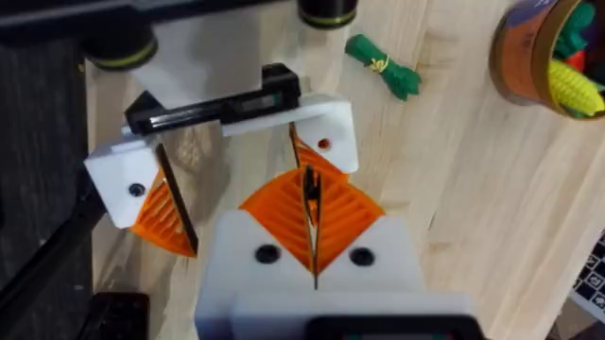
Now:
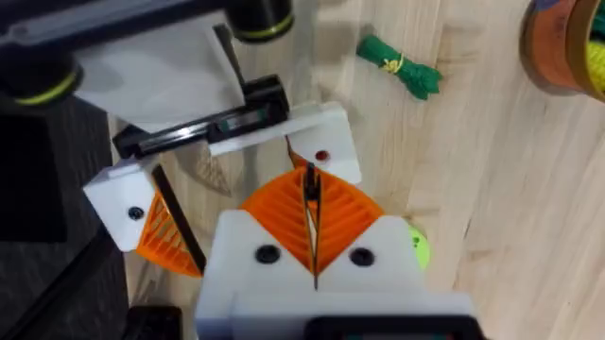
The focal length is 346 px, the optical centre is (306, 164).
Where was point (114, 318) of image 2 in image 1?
[54, 311]
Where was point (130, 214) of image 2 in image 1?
[131, 191]
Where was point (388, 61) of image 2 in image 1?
[375, 61]
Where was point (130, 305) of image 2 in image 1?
[94, 291]
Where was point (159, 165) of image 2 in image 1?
[160, 144]
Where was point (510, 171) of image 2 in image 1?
[473, 171]
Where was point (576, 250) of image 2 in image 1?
[521, 245]
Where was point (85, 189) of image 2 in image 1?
[86, 162]
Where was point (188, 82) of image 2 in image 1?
[224, 62]
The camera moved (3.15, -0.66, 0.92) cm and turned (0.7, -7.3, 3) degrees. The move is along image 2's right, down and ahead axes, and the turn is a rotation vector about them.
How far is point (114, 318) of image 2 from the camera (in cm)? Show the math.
In image 1: (54, 311)
Lens distortion: small
Without the rotation = (54, 311) rotated by (-0.7, 7.3, -3) degrees = (122, 315)
Disparity in x = 122 − 114 = 8 px, too small to triangulate
Depth ≈ 169.3 cm
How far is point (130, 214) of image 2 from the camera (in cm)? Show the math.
In image 1: (131, 191)
Lens distortion: small
Without the rotation = (131, 191) rotated by (-0.7, 7.3, -3) degrees = (185, 201)
Disparity in x = 185 − 130 = 55 px
Pixels from centre = 185 − 306 = -121 px
Depth = (focal length × move right − pixels from centre × move ahead) ÷ disparity = (346 × 3.15 − (-121) × 0.92) ÷ 55 = (1089.9 − (-111.32)) ÷ 55 = 1201.22 ÷ 55 = 21.8 cm
